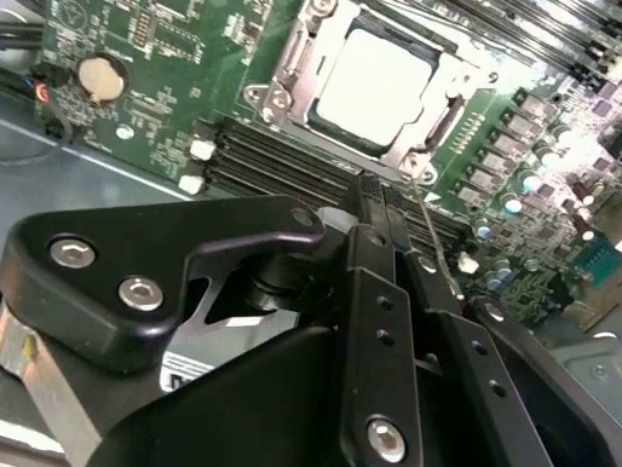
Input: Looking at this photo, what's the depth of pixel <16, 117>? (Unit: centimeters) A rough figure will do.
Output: 24
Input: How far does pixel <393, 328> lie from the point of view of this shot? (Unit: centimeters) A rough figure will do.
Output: 9
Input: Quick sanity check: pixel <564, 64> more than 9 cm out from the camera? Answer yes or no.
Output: yes
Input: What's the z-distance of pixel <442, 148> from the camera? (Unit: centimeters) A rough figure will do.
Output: 23
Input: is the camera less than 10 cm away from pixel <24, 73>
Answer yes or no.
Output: no
